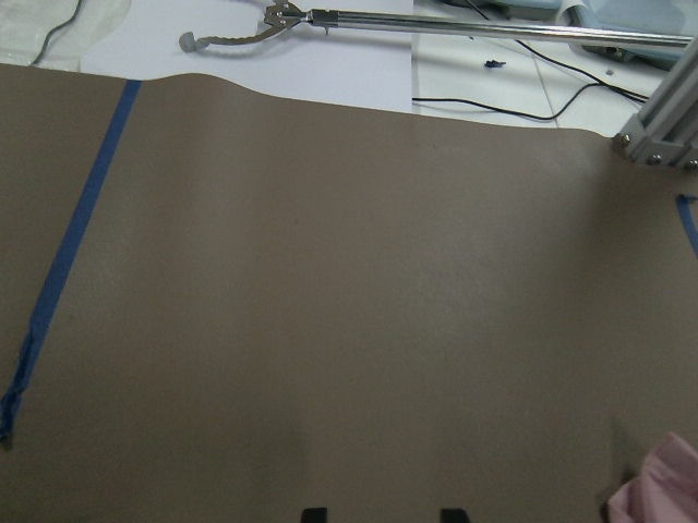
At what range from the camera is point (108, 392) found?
22.1 cm

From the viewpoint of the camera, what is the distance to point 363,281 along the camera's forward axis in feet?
0.89

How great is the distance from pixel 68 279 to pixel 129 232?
0.113 feet

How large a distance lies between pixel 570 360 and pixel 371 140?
0.575 ft

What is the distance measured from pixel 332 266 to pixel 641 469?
8.25 inches

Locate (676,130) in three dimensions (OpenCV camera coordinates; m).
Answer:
(0.240, -0.099, 0.371)

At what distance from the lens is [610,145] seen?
1.200ft

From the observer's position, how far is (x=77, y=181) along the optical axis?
9.96 inches

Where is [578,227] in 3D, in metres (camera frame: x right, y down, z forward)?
(0.149, -0.024, 0.330)

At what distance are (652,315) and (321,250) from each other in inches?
8.68

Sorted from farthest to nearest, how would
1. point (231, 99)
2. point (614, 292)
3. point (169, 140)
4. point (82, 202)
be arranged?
point (614, 292)
point (231, 99)
point (169, 140)
point (82, 202)

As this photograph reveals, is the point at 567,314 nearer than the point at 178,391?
No

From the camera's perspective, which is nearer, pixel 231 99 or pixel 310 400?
pixel 310 400

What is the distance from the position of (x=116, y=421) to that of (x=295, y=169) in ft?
0.51

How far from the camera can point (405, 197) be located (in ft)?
0.98

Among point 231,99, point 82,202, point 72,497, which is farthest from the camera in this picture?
point 231,99

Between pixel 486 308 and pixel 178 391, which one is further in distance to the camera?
pixel 486 308

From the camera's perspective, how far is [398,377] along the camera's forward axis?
10.14 inches

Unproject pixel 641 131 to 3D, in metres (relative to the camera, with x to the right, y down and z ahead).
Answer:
(0.218, -0.099, 0.377)

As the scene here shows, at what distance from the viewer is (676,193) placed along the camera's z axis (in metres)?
0.37

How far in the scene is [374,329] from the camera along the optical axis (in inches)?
10.34

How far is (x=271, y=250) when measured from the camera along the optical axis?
0.26 m

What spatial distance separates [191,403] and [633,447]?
244 millimetres
